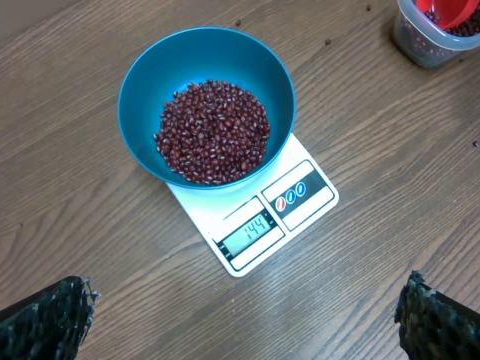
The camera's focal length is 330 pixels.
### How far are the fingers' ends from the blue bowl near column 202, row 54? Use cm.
30.9 cm

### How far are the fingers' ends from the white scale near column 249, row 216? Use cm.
26.4 cm

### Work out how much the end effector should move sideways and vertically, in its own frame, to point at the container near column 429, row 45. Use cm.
21.5 cm to the right / 4.9 cm up

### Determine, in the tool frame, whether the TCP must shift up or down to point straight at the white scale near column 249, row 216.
down

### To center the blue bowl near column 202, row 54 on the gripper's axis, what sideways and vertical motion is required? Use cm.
4.8 cm to the left / 4.1 cm up

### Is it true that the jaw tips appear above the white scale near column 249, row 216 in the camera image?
no

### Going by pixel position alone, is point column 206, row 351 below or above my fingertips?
below

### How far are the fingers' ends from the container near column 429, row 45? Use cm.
40.8 cm

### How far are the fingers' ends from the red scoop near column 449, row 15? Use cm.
44.3 cm

